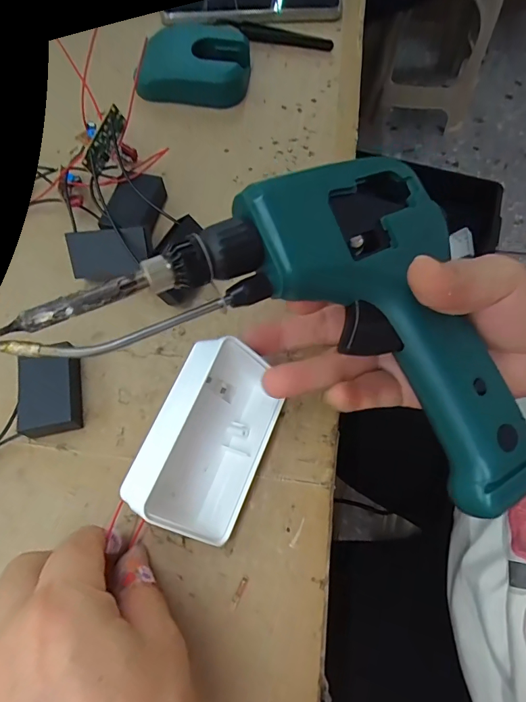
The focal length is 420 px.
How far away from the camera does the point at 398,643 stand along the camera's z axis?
1.294ft

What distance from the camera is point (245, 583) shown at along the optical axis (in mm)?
206

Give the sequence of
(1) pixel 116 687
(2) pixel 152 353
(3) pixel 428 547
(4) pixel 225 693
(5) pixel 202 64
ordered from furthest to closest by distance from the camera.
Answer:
1. (3) pixel 428 547
2. (5) pixel 202 64
3. (2) pixel 152 353
4. (4) pixel 225 693
5. (1) pixel 116 687

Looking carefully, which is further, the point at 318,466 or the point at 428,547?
the point at 428,547

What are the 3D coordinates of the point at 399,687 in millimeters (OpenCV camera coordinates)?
(123, 303, 376)

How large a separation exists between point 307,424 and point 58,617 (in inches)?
5.67

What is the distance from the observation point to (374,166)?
18.2 centimetres

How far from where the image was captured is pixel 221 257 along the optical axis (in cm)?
15.9

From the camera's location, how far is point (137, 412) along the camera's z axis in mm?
241

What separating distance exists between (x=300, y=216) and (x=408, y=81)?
1.552 m

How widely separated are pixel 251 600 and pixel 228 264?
16.1cm

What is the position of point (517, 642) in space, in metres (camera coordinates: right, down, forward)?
(0.157, 0.179, 0.256)

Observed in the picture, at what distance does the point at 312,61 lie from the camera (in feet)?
1.178

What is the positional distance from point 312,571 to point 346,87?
1.184 ft

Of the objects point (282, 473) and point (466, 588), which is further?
point (466, 588)

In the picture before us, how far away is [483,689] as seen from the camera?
29.1cm

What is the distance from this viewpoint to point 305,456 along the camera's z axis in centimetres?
23.0

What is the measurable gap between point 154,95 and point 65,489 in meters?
0.311

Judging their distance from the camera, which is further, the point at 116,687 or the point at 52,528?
the point at 52,528

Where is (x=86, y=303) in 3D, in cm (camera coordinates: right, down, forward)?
(-6.3, -1.7, 14.7)

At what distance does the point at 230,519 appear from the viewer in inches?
8.15

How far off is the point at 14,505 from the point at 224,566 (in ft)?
0.384

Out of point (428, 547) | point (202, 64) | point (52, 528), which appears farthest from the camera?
point (428, 547)
